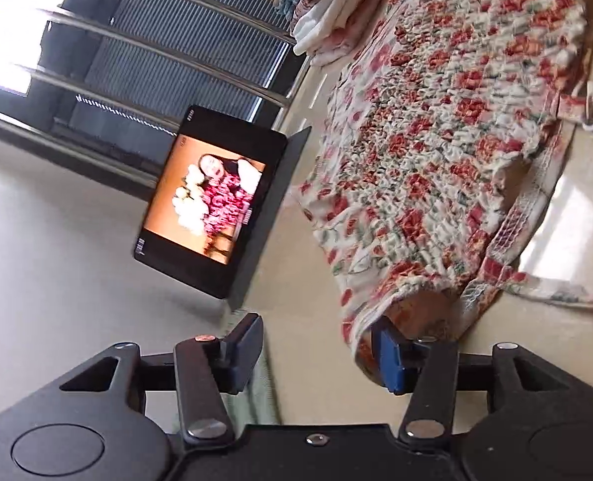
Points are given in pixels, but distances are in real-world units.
How far does the spot at (554, 4) sit from the spot at (522, 30)? 25 millimetres
Tell me how far into the scene the spot at (26, 294) sits, measured from the camera. 427 millimetres
Nearer to camera: the spot at (486, 90), or the spot at (554, 4)? the spot at (554, 4)
dist the spot at (26, 294) to the spot at (486, 90)? 578 millimetres
